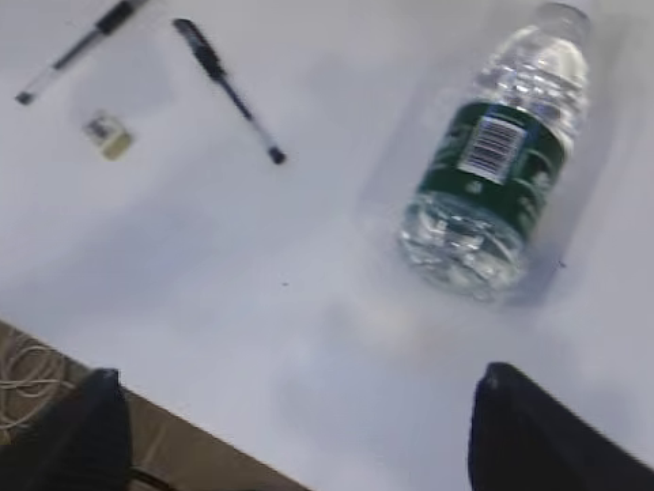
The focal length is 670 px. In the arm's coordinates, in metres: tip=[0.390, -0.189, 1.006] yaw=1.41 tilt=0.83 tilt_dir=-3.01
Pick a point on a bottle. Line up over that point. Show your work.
Bottle: pixel (472, 215)
Going straight down, the gripper lands at: (427, 451)
Error right in the image ≈ 0.034 m
Error up in the image ≈ 0.102 m
Image right, in the arm's axes = (cos(yaw), sin(yaw)) = (cos(1.41), sin(1.41)) = (0.160, 0.987)
Image up, in the arm's axes = (-sin(yaw), cos(yaw)) = (-0.987, 0.160)
Move = error right × image right + error up × image up = 0.034 × (0.160, 0.987) + 0.102 × (-0.987, 0.160) = (-0.095, 0.050) m
New position = tip + move = (0.390, -0.189) + (-0.095, 0.050) = (0.295, -0.139) m
Length of the move = √((-0.095)² + 0.050²) = 0.107 m
Already lined up (within 0.02 m)? 0.107 ≥ 0.02, so no
